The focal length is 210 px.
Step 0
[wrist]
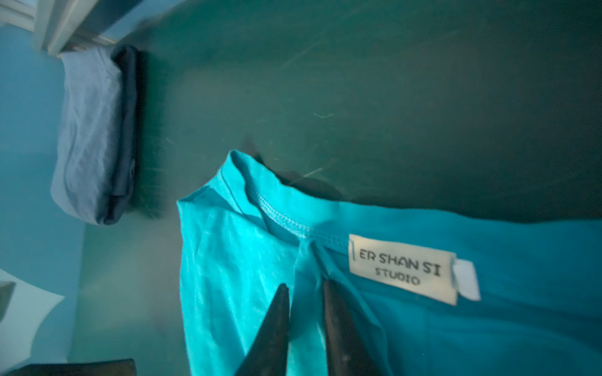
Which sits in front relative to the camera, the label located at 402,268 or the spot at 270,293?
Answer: The label located at 402,268
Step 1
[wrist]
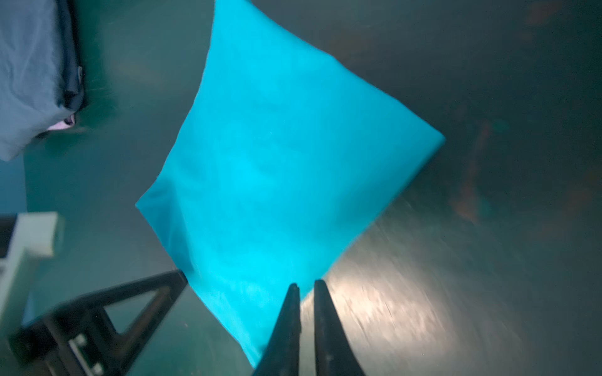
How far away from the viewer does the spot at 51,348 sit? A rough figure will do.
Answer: 12 cm
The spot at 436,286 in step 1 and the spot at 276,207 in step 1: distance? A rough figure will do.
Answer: 12 cm
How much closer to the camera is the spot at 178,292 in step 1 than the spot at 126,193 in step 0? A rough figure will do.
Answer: 9 cm
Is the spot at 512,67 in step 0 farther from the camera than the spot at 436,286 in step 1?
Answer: No
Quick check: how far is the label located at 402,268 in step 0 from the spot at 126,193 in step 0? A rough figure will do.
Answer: 32 cm
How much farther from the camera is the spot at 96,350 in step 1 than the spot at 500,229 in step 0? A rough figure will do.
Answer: 7 cm
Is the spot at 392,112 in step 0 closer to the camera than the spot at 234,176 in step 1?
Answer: Yes
